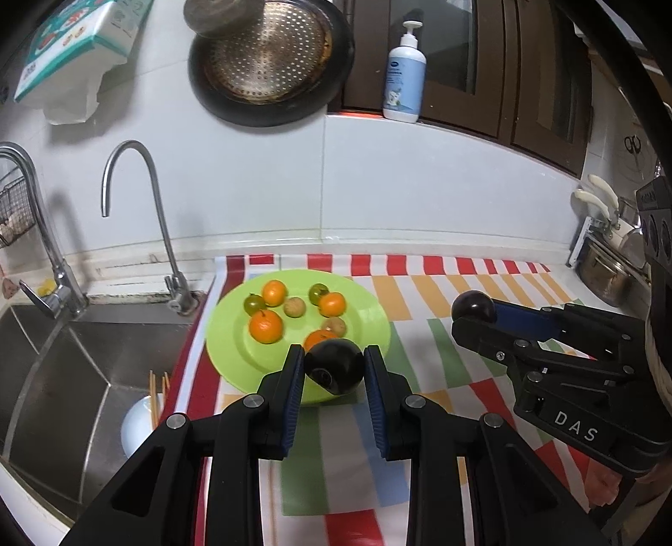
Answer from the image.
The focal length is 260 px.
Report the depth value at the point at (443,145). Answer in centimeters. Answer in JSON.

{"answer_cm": 37.0}

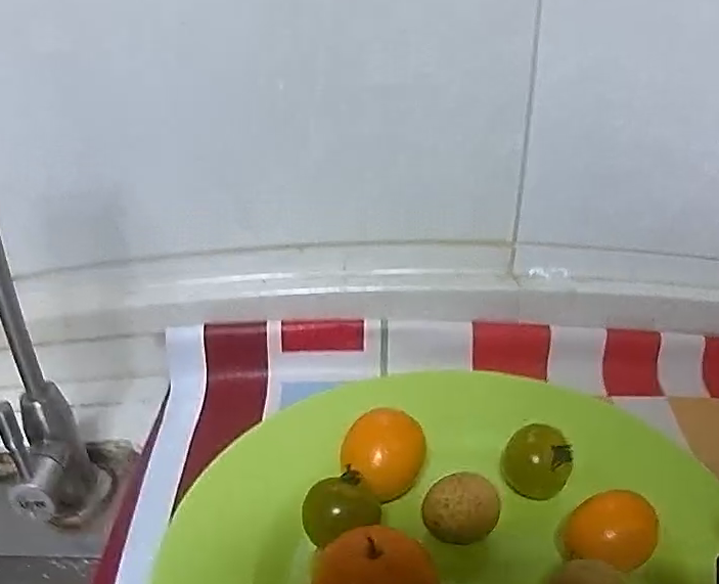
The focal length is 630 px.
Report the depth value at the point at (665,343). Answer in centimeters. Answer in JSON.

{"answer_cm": 31.8}

